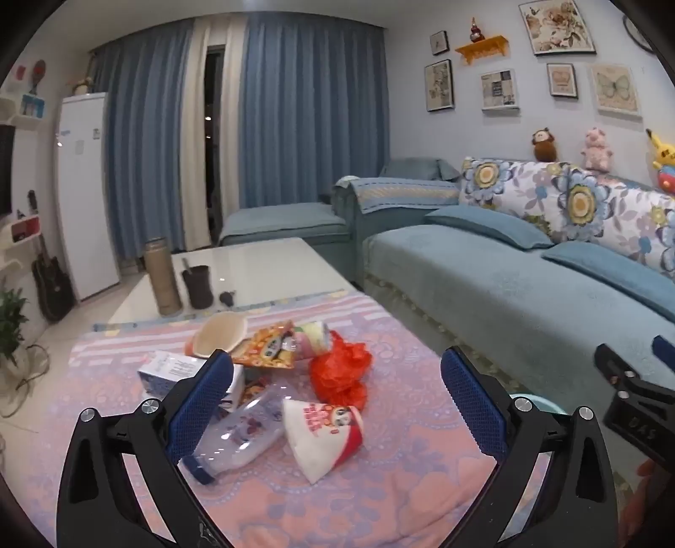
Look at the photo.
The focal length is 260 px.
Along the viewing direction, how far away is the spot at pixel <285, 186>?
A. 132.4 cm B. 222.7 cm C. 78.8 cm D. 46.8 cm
B.
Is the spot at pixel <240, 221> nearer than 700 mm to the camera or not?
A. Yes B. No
B.
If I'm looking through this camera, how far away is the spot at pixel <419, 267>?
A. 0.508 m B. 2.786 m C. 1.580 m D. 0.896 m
D.
